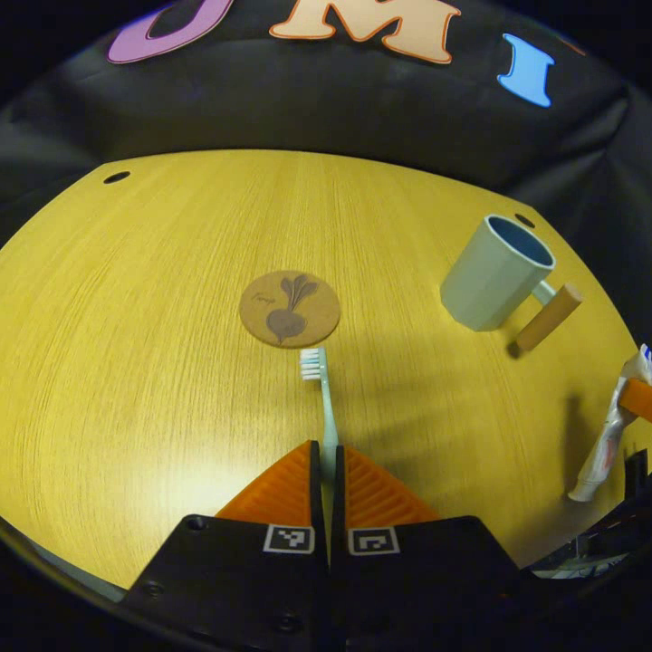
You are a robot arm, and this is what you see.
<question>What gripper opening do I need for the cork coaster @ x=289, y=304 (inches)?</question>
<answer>About 3.3 in</answer>
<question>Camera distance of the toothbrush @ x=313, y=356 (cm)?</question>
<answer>About 18.0 cm</answer>
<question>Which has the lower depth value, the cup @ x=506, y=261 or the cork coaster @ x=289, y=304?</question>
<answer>The cup</answer>
